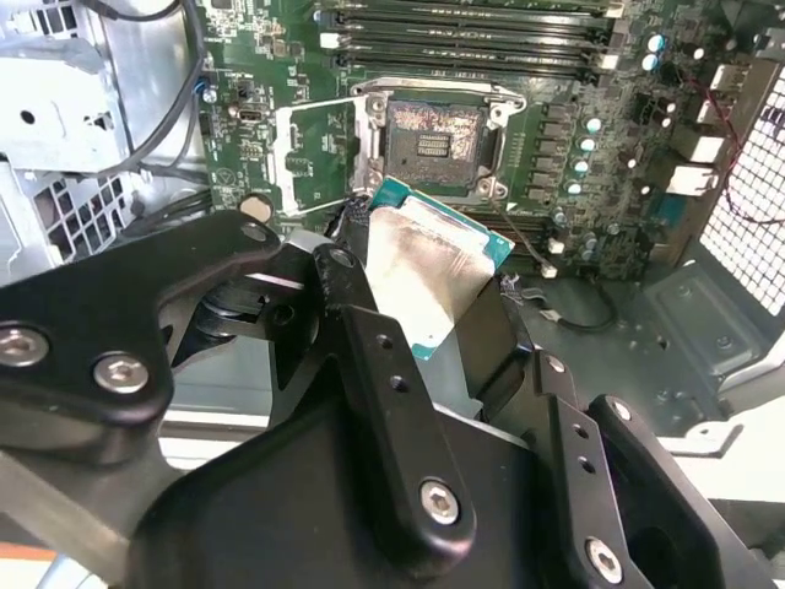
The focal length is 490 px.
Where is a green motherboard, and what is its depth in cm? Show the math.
Position in the image: (532, 115)
Edges: (205, 139), (702, 139)
Apparent span = 702 - 205 = 497 px
Physical span ≈ 29.0 cm
Distance = focal length × physical span / apparent span = 490 × 29.0 / 497 = 28.6 cm
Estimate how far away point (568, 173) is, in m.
0.308
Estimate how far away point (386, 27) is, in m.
0.260
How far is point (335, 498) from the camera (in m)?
0.063
